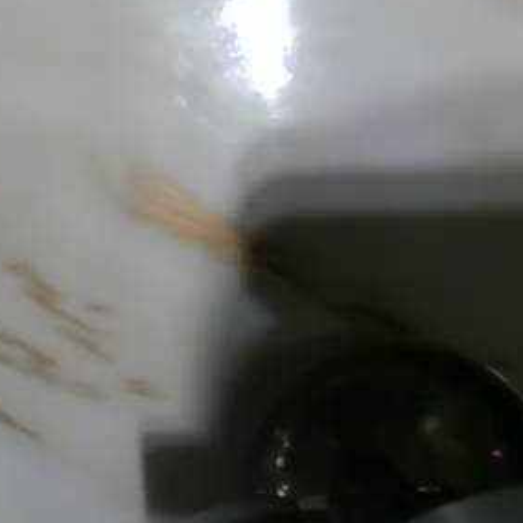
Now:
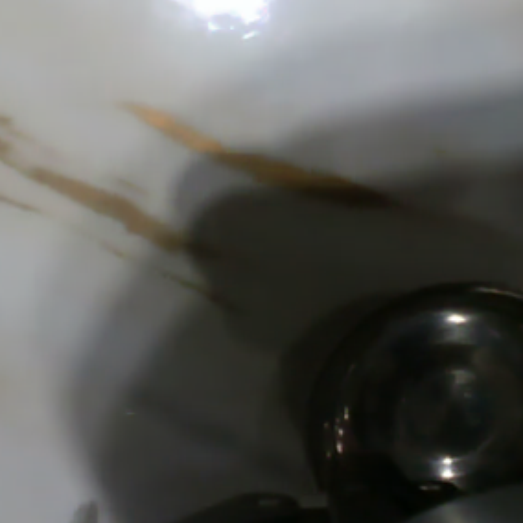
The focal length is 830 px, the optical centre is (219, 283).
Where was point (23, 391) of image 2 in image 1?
out of view
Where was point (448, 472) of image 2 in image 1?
out of view
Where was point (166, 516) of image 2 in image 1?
out of view
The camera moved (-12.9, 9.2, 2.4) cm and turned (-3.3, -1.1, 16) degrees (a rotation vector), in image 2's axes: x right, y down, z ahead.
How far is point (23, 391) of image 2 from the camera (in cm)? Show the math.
Match in image 1: out of view, so can't triangulate
Depth: about 22.1 cm
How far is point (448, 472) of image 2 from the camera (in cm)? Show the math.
Match in image 1: out of view, so can't triangulate
Depth: about 20.4 cm
